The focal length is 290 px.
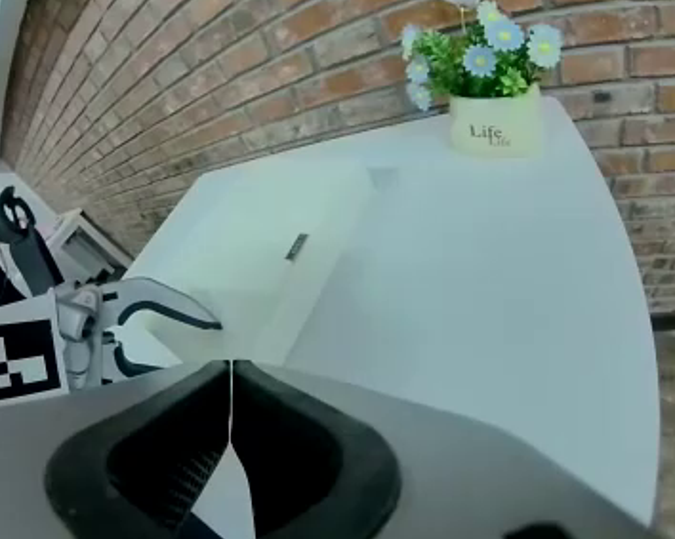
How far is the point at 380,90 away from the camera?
45.6 cm

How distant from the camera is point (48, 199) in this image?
137.2 cm

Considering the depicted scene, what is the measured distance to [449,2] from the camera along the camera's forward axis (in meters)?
0.320

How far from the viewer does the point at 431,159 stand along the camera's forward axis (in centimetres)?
41.2

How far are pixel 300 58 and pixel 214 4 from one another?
0.608ft

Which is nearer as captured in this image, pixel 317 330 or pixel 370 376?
pixel 370 376

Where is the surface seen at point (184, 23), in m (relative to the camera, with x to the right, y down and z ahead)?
(-0.256, -0.471, 0.376)

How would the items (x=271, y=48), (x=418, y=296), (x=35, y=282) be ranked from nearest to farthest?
(x=418, y=296) → (x=271, y=48) → (x=35, y=282)

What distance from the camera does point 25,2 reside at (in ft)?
0.782

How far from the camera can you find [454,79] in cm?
31.4

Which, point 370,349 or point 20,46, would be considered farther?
point 20,46

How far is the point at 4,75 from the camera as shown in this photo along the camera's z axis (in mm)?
401

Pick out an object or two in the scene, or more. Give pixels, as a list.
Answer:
- pot (496, 126)

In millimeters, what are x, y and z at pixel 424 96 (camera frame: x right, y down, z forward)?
(115, -199, 323)

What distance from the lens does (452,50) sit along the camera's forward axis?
281 millimetres

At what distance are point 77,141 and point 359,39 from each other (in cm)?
111.1

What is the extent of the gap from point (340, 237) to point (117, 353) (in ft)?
0.941

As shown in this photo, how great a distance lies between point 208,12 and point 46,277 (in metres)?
0.835
